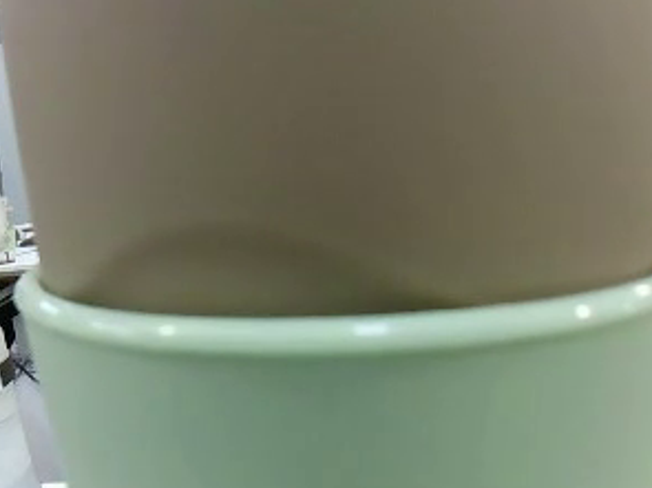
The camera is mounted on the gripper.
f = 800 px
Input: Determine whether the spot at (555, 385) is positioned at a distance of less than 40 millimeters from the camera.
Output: no
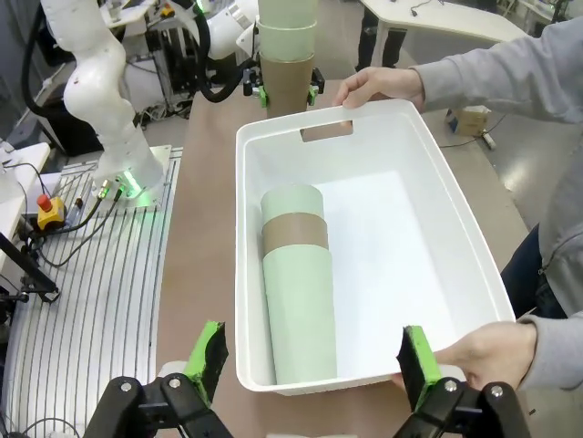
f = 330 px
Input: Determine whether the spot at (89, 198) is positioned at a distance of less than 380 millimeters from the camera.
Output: no
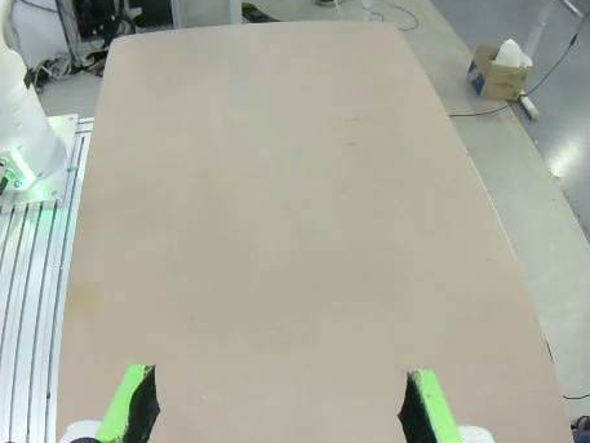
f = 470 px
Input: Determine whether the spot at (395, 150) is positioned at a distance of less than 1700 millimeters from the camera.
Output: yes
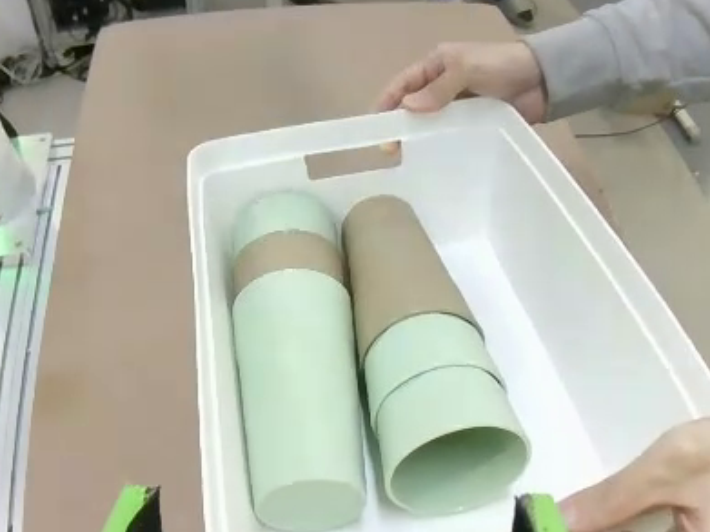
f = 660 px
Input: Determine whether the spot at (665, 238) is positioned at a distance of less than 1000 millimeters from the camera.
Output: no
